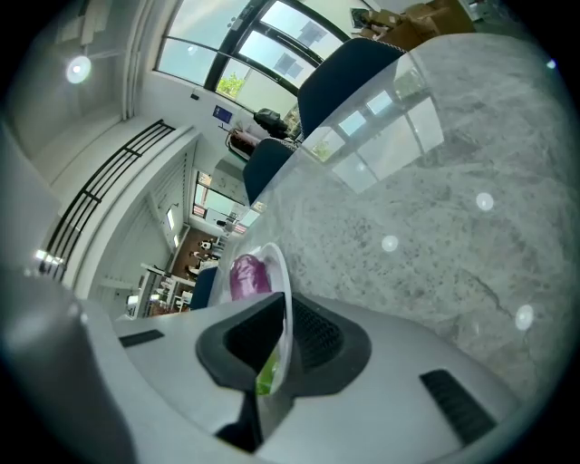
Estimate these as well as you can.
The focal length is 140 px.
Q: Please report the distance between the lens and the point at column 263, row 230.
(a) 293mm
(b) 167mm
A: (a) 293mm
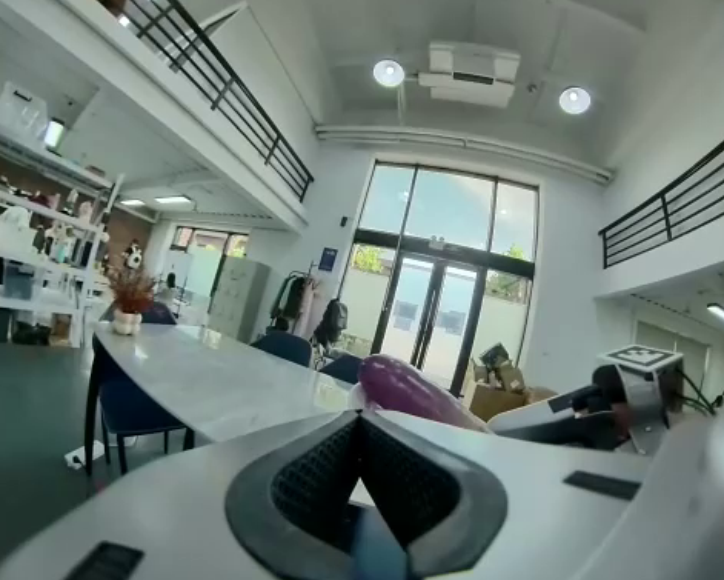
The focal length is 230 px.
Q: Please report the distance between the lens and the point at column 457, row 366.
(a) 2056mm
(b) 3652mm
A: (b) 3652mm
